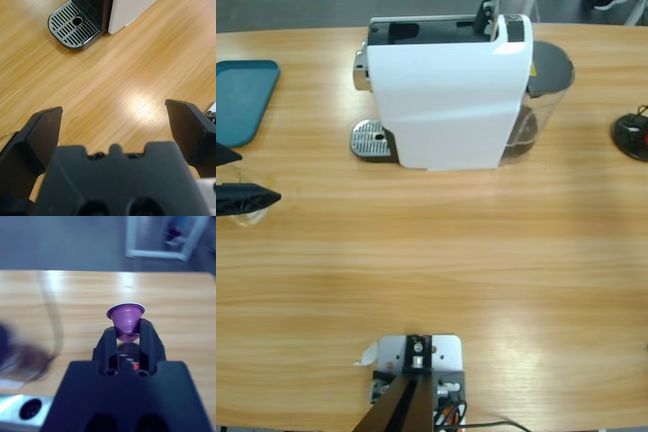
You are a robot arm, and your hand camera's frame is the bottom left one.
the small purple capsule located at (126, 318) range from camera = 12 cm
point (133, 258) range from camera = 172 cm
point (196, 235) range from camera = 137 cm
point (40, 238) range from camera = 192 cm
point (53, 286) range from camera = 53 cm
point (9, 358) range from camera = 24 cm
